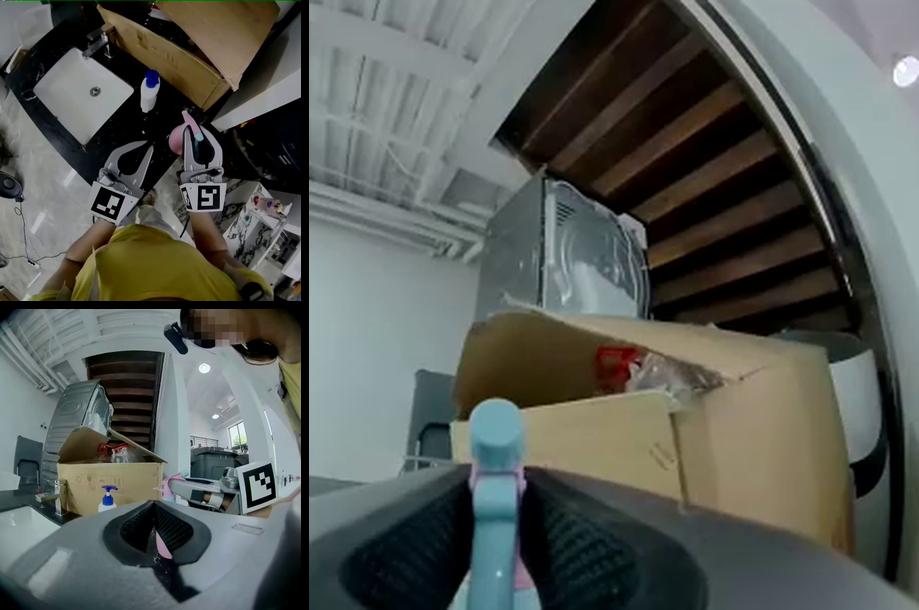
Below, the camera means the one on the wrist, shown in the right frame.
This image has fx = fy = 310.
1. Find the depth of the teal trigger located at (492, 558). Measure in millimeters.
69
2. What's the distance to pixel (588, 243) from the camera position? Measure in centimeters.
113.1
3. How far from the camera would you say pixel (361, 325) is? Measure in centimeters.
187.9
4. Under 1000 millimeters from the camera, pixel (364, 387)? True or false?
false
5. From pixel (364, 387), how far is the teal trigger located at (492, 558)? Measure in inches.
98.6
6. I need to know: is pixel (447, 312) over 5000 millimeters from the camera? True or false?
false
